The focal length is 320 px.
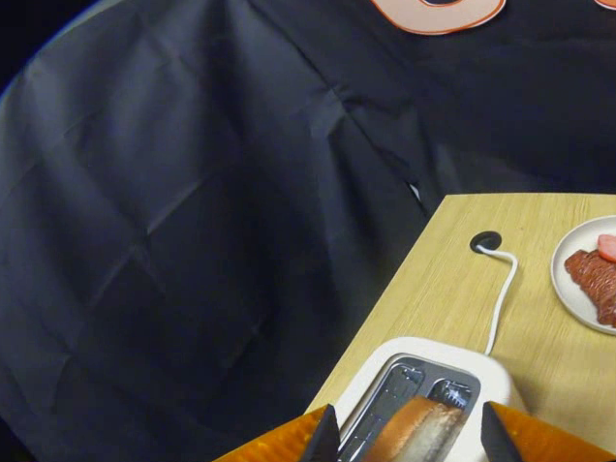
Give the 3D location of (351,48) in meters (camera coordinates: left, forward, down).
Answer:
(-0.059, 0.678, -0.529)

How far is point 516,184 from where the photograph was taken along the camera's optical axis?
0.646 meters

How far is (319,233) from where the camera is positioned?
87.3cm

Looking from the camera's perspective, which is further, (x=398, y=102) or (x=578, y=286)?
(x=398, y=102)

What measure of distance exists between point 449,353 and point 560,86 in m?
0.564

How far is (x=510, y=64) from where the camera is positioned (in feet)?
1.414

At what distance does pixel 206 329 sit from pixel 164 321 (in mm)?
110

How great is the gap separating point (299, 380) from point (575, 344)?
729mm

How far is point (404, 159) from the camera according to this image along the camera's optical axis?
83.6 cm

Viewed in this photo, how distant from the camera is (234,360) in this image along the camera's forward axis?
724mm

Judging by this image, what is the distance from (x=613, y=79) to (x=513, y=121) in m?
0.255

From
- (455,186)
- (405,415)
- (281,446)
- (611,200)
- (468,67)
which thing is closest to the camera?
(281,446)

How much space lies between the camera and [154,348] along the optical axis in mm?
641

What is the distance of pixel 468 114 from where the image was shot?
0.611 metres

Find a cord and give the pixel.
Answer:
(514, 267)

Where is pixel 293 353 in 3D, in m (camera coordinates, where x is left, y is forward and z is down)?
(0.053, 0.803, 0.368)

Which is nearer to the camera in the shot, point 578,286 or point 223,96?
point 578,286

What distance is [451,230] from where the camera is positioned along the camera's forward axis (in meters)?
0.553
